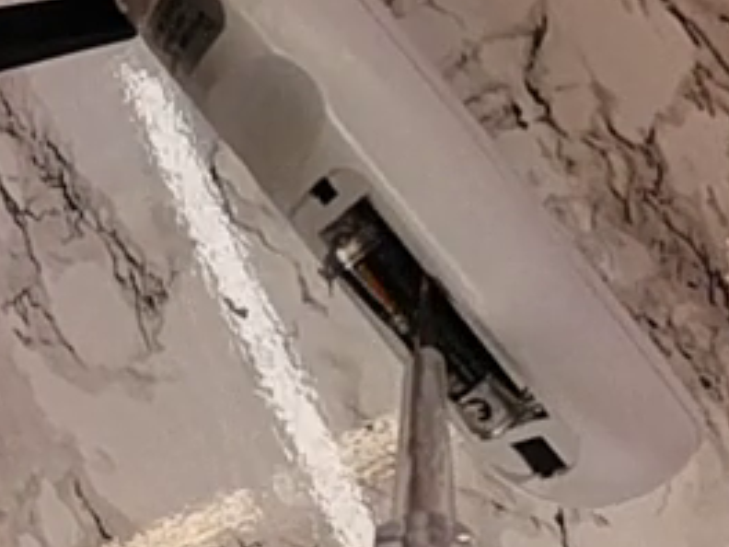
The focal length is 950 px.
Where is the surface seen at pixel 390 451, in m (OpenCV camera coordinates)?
(0.007, 0.046, 0.245)

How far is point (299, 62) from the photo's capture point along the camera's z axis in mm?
138

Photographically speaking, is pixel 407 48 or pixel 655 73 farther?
pixel 655 73

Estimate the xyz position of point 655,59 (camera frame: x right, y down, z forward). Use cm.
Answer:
(7.1, -5.2, 22.2)

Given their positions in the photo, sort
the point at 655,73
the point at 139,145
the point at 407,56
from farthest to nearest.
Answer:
the point at 139,145, the point at 655,73, the point at 407,56

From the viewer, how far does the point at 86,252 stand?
0.276 m

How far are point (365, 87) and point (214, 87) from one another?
2.5cm

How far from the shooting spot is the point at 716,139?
21.7 centimetres

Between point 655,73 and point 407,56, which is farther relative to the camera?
point 655,73

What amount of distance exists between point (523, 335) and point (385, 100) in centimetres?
4.0

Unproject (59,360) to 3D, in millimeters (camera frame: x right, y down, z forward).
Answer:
(-93, 27, 280)

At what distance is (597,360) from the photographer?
141 millimetres

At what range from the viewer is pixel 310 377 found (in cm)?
25.2

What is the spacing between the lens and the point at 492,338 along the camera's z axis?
142 millimetres

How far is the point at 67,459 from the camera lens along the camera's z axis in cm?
27.9

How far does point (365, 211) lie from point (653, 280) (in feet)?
0.345

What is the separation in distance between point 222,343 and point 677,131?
13.3 cm

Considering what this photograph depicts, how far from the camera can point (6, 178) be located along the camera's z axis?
28.7 cm

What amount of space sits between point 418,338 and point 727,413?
11.0 cm

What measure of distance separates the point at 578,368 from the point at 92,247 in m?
0.178

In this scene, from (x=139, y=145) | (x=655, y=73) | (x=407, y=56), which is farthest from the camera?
(x=139, y=145)

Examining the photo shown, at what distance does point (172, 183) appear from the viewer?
0.266 meters
